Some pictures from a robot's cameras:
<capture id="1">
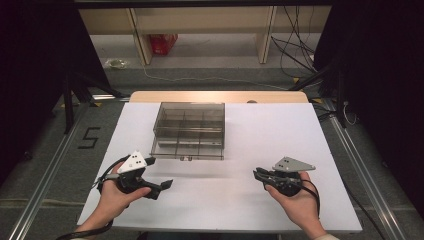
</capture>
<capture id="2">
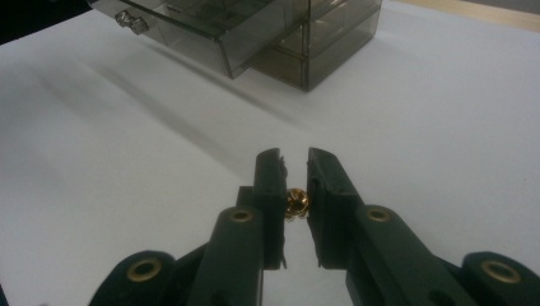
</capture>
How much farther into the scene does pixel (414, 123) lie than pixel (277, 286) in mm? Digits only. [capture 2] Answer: 73
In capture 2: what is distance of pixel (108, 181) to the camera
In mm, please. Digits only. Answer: 226
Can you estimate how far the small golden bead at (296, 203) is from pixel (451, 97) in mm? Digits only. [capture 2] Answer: 242
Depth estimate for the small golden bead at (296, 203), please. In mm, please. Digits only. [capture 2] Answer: 84
